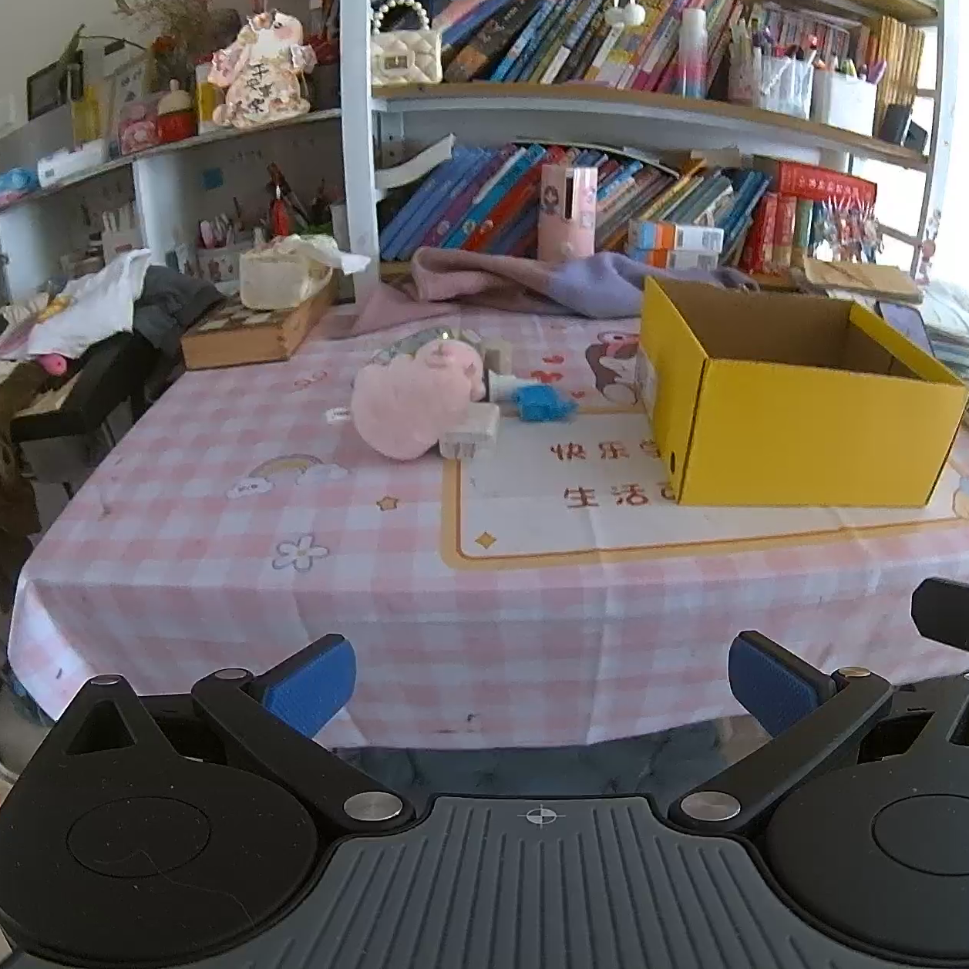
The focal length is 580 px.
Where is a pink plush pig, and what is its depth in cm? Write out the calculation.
Position in the image: (411, 399)
Opposite edges: (355, 425), (482, 377)
Apparent size = √((482 − 355)² + (425 − 377)²) = 136 px
Actual size ≈ 10.7 cm
Depth = focal length × actual size / apparent size = 580 × 10.7 / 136 = 45.6 cm
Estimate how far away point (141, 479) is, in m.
0.429
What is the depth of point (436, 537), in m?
0.388
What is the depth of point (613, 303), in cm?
74.3
